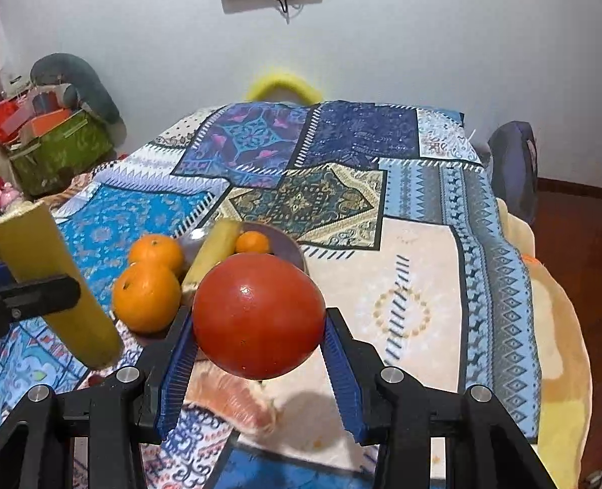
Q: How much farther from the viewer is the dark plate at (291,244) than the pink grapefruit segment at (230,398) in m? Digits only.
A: 0.130
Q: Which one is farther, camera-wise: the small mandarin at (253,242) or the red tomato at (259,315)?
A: small mandarin
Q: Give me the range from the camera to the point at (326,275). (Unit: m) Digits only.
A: 0.316
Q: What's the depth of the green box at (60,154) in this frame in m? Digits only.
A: 1.101
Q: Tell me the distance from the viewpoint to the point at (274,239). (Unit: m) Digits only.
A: 0.343
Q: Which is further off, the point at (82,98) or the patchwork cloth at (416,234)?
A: point at (82,98)
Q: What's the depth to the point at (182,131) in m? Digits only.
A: 0.555
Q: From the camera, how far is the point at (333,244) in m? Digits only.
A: 0.350
